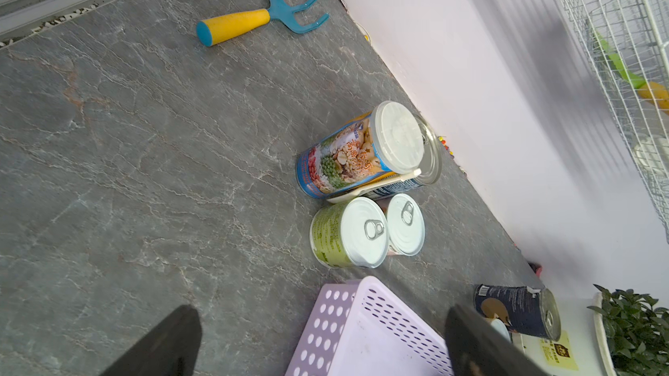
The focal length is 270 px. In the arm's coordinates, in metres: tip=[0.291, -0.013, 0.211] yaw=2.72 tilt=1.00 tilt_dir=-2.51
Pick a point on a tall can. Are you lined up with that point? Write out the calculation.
Tall can: at (375, 148)
Where the gripper would land if lowered vertically: (185, 290)
Gap right in the picture ~ 0.111 m
Gap up in the picture ~ 0.111 m
Picture right, in the arm's axes = (cos(yaw), sin(yaw)) = (cos(2.72), sin(2.72)) = (-0.912, 0.409)
Picture up, in the arm's axes = (-sin(yaw), cos(yaw)) = (-0.409, -0.912)
Move = gap right * picture right + gap up * picture up = 0.111 * (-0.912, 0.409) + 0.111 * (-0.409, -0.912) = (-0.147, -0.056) m
New position = tip + move = (0.291, -0.013) + (-0.147, -0.056) = (0.144, -0.069) m
Distance to move = sqrt((-0.147)**2 + (-0.056)**2) = 0.157 m
Lined up (within 0.02 m)? 0.157 >= 0.02, so no
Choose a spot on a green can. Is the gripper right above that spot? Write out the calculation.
Green can: at (348, 228)
Where the gripper would land if lowered vertically: (185, 290)
Gap right in the picture ~ 0.144 m
Gap up in the picture ~ 0.056 m
Picture right, in the arm's axes = (cos(yaw), sin(yaw)) = (cos(2.72), sin(2.72)) = (-0.912, 0.409)
Picture up, in the arm's axes = (-sin(yaw), cos(yaw)) = (-0.409, -0.912)
Move = gap right * picture right + gap up * picture up = 0.144 * (-0.912, 0.409) + 0.056 * (-0.409, -0.912) = (-0.154, 0.008) m
New position = tip + move = (0.291, -0.013) + (-0.154, 0.008) = (0.137, -0.005) m
Distance to move = sqrt((-0.154)**2 + 0.008**2) = 0.154 m
Lined up (within 0.02 m)? 0.154 >= 0.02, so no
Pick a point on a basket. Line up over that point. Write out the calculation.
Basket: at (369, 358)
Where the gripper would land if lowered vertically: (185, 290)
Gap right in the picture ~ 0.226 m
Gap up in the picture ~ -0.082 m
Picture right, in the arm's axes = (cos(yaw), sin(yaw)) = (cos(2.72), sin(2.72)) = (-0.912, 0.409)
Picture up, in the arm's axes = (-sin(yaw), cos(yaw)) = (-0.409, -0.912)
Move = gap right * picture right + gap up * picture up = 0.226 * (-0.912, 0.409) + (-0.082) * (-0.409, -0.912) = (-0.173, 0.167) m
New position = tip + move = (0.291, -0.013) + (-0.173, 0.167) = (0.118, 0.154) m
Distance to move = sqrt((-0.173)**2 + 0.167**2) = 0.240 m
Already lined up (within 0.02 m)? 0.240 >= 0.02, so no
